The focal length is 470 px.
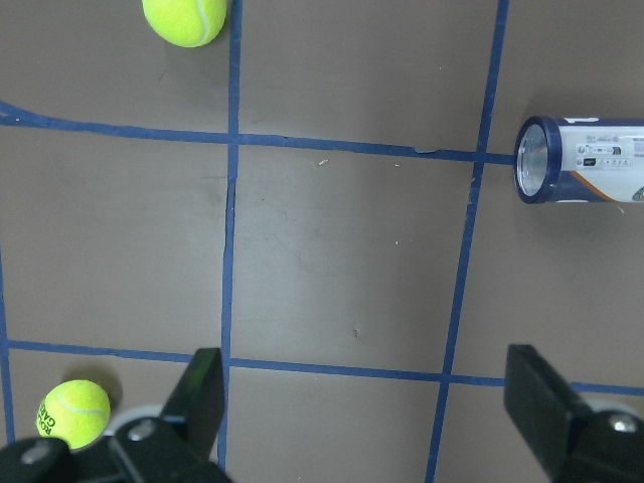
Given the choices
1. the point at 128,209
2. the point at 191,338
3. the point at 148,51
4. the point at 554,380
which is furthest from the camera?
the point at 191,338

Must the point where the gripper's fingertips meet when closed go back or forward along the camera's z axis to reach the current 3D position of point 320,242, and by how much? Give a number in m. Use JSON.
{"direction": "forward", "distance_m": 0.316}

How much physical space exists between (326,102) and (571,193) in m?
0.23

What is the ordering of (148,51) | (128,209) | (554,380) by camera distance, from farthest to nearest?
(128,209), (148,51), (554,380)

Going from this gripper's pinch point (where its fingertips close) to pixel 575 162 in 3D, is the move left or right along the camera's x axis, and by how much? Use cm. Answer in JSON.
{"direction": "right", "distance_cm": 18.8}

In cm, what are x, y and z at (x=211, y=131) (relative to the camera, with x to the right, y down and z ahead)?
(-11.3, -10.4, 45.0)

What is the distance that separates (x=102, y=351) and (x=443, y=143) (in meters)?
0.42

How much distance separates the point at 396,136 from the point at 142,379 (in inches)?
14.71

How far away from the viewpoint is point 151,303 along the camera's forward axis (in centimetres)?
49.2

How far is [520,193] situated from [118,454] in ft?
1.40

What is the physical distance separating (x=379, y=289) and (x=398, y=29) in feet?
0.82

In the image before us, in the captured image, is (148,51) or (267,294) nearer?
(148,51)

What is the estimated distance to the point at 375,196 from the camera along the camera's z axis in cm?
46.5

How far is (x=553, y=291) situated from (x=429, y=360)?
0.486 feet

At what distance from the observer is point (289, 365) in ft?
1.67

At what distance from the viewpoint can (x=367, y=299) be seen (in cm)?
49.0

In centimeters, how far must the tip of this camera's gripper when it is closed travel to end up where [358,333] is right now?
34.6

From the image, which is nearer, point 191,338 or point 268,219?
point 268,219

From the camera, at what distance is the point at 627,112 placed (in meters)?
0.45

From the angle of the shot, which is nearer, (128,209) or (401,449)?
(128,209)

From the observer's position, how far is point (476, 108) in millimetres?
445

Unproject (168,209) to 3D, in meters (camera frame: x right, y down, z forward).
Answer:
(-0.161, -0.030, 0.468)

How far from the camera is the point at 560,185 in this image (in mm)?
392

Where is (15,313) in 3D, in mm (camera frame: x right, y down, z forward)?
(-332, 78, 495)

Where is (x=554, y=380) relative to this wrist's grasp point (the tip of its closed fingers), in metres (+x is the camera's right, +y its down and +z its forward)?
(0.045, -0.003, -0.040)

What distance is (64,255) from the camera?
1.574 feet

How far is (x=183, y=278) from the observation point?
485 millimetres
